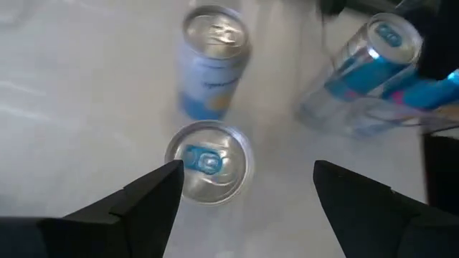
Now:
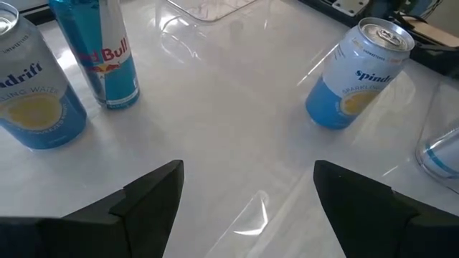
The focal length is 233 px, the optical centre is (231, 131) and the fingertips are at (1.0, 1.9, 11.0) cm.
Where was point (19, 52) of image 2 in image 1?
out of view
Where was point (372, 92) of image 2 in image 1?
[228, 91]
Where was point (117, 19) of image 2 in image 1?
out of view
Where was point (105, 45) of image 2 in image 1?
out of view
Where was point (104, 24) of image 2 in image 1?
out of view
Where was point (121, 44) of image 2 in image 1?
out of view
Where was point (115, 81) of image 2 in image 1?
out of view
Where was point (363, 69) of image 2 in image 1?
[208, 80]
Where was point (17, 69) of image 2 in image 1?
out of view
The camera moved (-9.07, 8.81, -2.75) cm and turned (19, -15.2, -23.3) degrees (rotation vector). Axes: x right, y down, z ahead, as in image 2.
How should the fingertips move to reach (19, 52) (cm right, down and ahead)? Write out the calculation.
Same point in image 1: out of view, so can't triangulate
Depth by eye ≈ 16.4 cm
Right of the camera ≈ -15.1 cm
Down from the camera ≈ -5.6 cm
From the fingertips = (right, down, depth) - fingertips = (-15.1, -5.6, 16.4) - (1.0, 1.9, 11.0) = (-16.1, -7.5, 5.4) cm
Between the fingers? no
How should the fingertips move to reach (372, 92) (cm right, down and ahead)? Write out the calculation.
Same point in image 1: (228, 91)
Lens distortion: small
Without the rotation = (228, 91) rotated by (-19, 15.2, 23.3) degrees = (291, 182)
Disparity in y = 182 - 92 = 90 px
Pixels from centre = 182 - 131 = 51 px
Depth = (focal length * move down - pixels from centre * move ahead) / disparity = (233 * 8.81 - 51 * (-2.75)) / 90 = (2052.73 - (-140.25)) / 90 = 2192.98 / 90 = 24.4 cm
Right of the camera ≈ 15.0 cm
Down from the camera ≈ -4.1 cm
From the fingertips = (right, down, depth) - fingertips = (15.0, -4.1, 24.4) - (1.0, 1.9, 11.0) = (14.0, -6.0, 13.4) cm
Between the fingers? no
